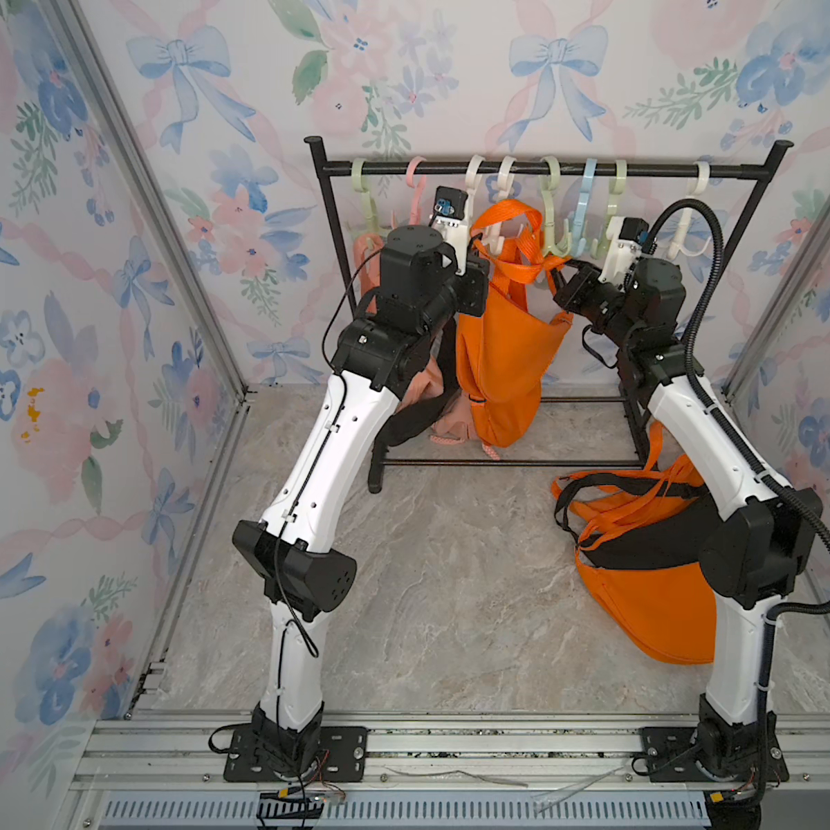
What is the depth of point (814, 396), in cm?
100.4
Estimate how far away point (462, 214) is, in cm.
59.3
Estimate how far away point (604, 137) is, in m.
0.854
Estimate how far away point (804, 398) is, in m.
1.030
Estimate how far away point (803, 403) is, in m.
1.032
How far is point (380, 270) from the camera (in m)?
0.514
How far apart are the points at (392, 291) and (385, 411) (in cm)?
12.3
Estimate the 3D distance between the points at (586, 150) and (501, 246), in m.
0.278
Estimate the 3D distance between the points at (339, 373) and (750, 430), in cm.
107.1
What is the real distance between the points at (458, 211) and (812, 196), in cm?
74.1
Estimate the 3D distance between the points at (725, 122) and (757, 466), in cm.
61.9
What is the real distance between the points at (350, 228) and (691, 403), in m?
0.554
